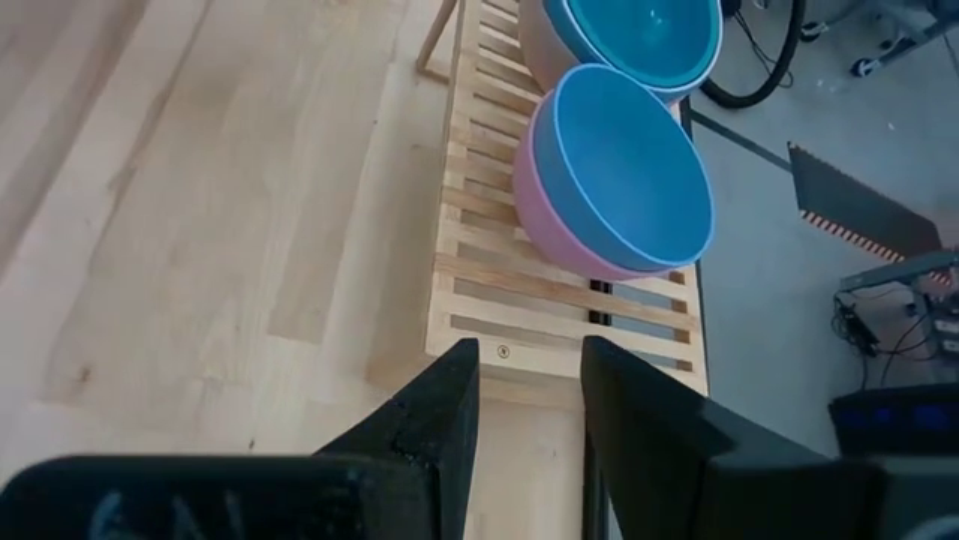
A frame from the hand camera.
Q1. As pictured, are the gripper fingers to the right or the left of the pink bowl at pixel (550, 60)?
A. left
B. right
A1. A

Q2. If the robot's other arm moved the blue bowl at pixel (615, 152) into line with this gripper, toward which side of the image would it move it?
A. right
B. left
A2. B

